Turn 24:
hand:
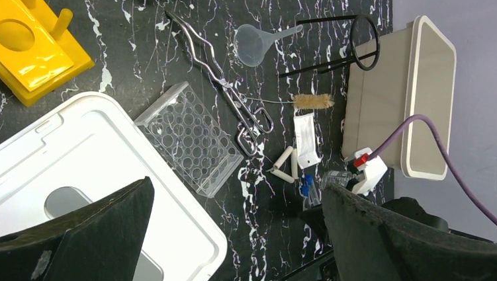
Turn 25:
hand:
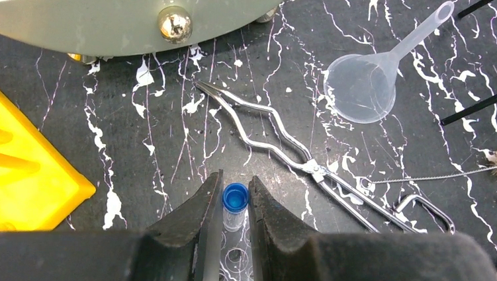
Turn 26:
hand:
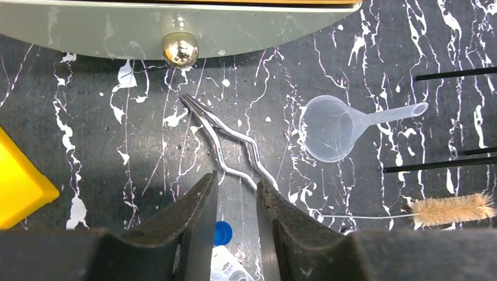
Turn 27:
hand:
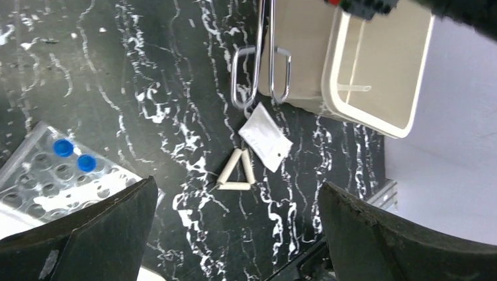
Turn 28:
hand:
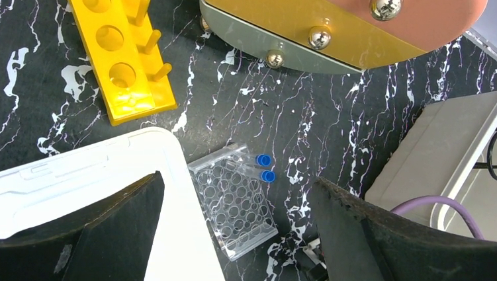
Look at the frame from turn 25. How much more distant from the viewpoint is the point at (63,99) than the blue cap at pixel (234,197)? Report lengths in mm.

Along the optical axis, the point at (63,99) is offset behind the blue cap at pixel (234,197) by 90 mm.

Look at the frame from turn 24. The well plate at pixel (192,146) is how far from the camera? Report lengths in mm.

The well plate at pixel (192,146) sits 386 mm from the camera.

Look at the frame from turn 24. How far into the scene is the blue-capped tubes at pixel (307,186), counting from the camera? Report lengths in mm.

The estimated depth of the blue-capped tubes at pixel (307,186) from the camera is 542 mm.

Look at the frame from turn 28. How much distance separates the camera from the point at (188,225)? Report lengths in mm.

The distance from the camera to the point at (188,225) is 355 mm.

